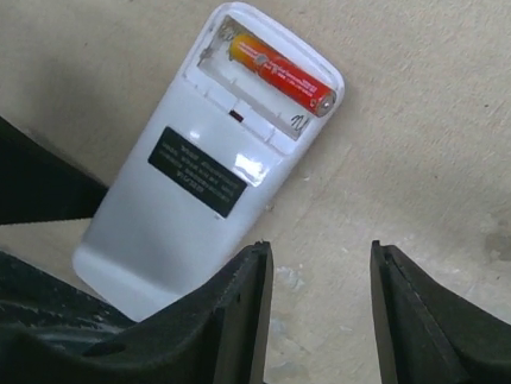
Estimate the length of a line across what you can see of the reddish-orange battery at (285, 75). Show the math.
Real span ~ 4.1 cm
Endpoints: (233, 40), (331, 107)
Span in pixels = sqrt((331 - 233)**2 + (107 - 40)**2) = 119 px
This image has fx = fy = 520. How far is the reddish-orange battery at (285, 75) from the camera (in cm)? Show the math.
Depth = focal length * real span / span in pixels = 520 * 4.1 / 119 = 17.9 cm
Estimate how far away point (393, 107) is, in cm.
18.7
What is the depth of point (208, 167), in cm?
18.8
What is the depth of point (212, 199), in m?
0.191
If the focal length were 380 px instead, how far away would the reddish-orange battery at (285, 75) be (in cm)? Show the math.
Depth = focal length * real span / span in pixels = 380 * 4.1 / 119 = 13.1 cm
